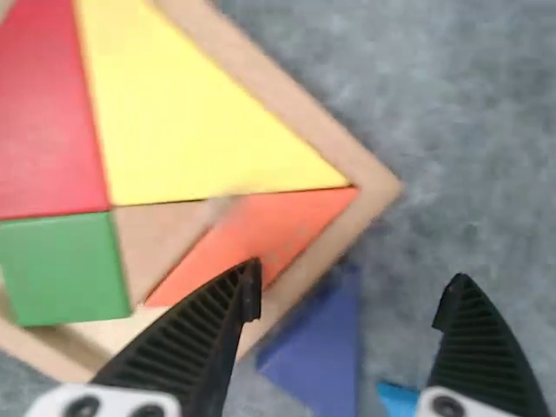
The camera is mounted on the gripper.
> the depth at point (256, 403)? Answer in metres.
0.145 metres.
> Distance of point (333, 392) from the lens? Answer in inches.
5.3 inches.
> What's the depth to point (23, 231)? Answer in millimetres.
112 millimetres.
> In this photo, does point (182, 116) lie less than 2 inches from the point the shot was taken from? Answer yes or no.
No.
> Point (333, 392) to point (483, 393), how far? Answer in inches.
2.6 inches.
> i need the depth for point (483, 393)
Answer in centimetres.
7.8 centimetres.
